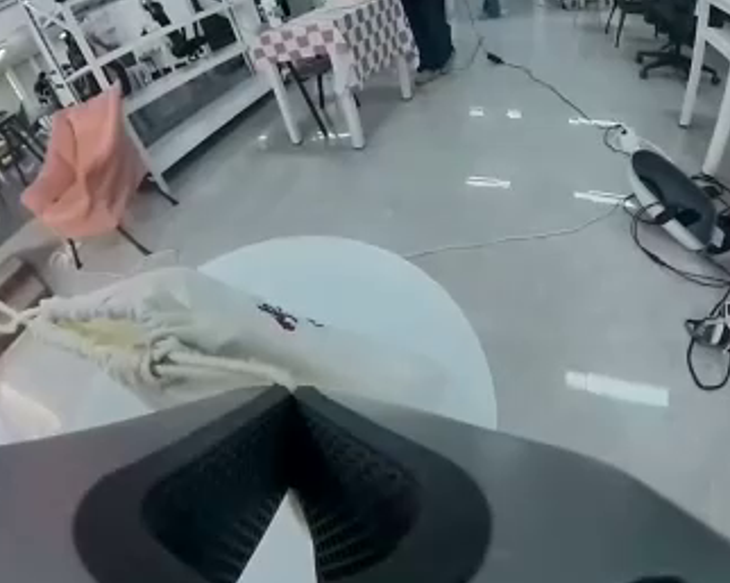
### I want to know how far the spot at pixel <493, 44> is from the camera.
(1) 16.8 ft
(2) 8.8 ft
2

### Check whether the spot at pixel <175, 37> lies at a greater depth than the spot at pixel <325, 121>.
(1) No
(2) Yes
2

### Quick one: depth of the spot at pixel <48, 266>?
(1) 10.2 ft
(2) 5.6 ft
2

